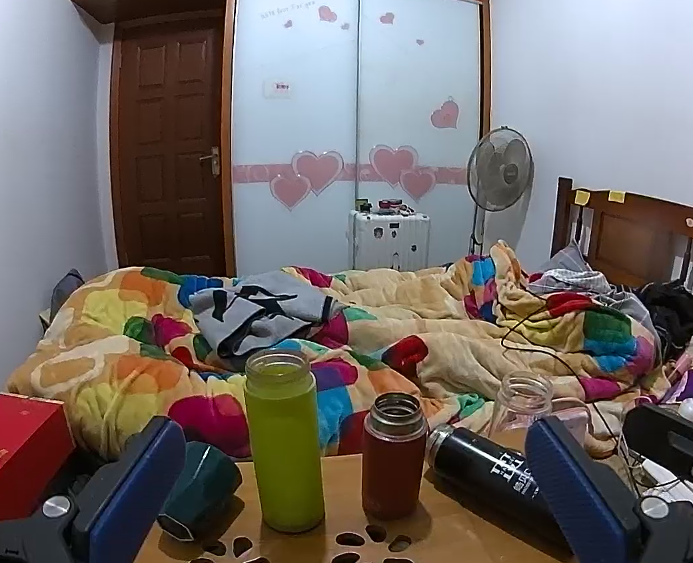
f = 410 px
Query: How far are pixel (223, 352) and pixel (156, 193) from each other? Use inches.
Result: 86.4 inches.
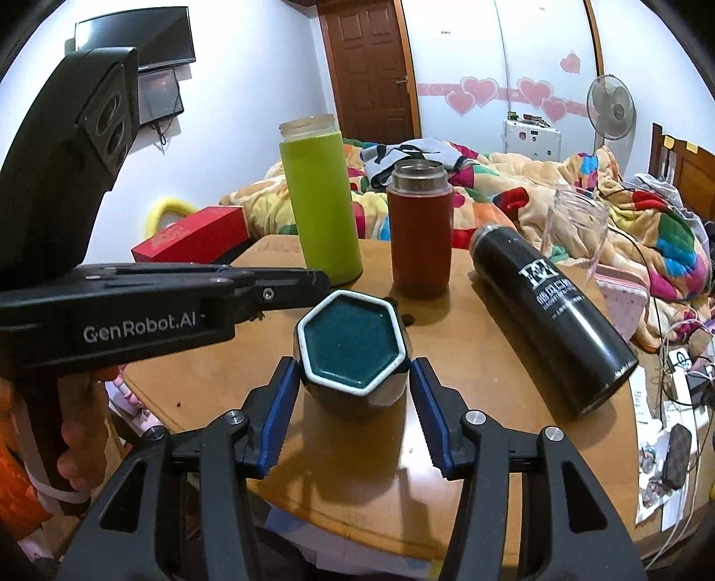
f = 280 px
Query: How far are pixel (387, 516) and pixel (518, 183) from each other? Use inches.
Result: 31.5 inches.
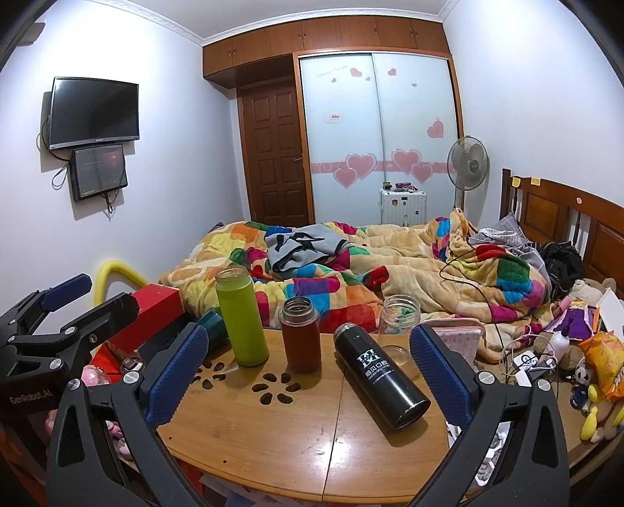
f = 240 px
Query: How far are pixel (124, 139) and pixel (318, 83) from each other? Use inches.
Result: 68.3 inches.
